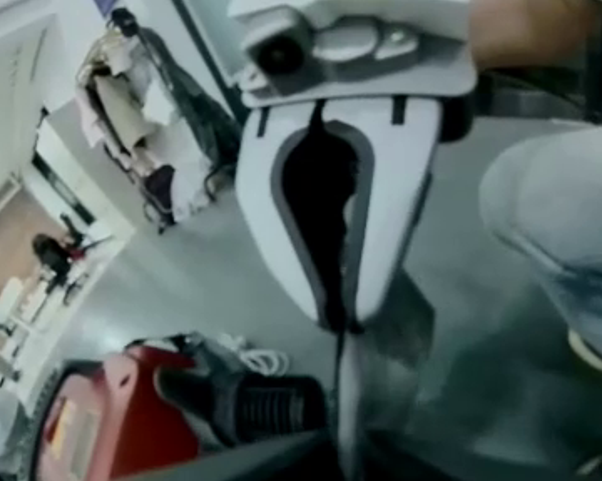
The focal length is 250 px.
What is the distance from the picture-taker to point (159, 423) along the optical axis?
144mm

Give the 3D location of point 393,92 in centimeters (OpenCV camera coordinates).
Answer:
(3.7, -6.5, 10.1)

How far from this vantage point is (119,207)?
2790 mm

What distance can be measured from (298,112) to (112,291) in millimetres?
2118

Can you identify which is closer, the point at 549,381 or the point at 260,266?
the point at 549,381

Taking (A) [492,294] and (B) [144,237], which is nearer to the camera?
(A) [492,294]

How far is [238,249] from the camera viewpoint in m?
1.19

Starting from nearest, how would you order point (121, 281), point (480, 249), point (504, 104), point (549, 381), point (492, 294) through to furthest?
point (549, 381) → point (492, 294) → point (480, 249) → point (504, 104) → point (121, 281)

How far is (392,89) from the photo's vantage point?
10.1 cm

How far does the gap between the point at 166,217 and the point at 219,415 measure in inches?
84.14

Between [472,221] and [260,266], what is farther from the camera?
[260,266]

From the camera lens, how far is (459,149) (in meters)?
1.15

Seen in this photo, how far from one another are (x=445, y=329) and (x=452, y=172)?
2.586 feet

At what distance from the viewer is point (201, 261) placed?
1277 mm

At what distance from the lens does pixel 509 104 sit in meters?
1.25

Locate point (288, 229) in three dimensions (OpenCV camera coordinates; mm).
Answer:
(-6, -5, 124)

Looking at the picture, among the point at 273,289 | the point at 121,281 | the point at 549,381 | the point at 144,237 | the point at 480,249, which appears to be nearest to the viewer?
the point at 549,381

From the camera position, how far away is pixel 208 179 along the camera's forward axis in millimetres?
1924

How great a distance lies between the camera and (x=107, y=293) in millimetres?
1722

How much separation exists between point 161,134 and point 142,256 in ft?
3.49

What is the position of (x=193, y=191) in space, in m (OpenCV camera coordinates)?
(-0.805, -0.388, 1.909)

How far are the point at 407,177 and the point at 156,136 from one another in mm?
2606

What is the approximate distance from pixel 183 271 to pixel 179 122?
1344 mm
